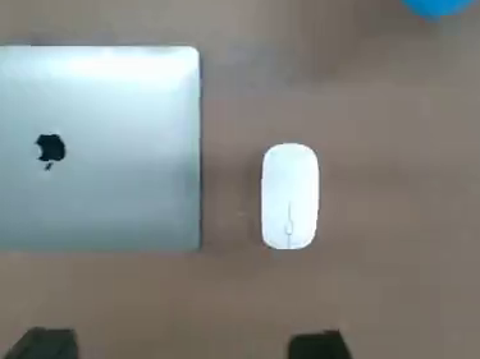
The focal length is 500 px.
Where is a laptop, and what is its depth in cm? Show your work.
Location: (45, 147)
Opposite edges: (48, 47), (48, 249)
Apparent size = 249 - 47 = 202 px
True size ~ 21.2 cm
Depth = focal length * true size / apparent size = 500 * 21.2 / 202 = 52.5 cm
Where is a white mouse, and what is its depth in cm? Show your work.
Location: (289, 178)
Opposite edges: (290, 143), (290, 248)
Apparent size = 248 - 143 = 105 px
True size ~ 11.1 cm
Depth = focal length * true size / apparent size = 500 * 11.1 / 105 = 52.9 cm
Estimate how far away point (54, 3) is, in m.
0.491
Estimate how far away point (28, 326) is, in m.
0.558
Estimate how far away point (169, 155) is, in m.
0.511
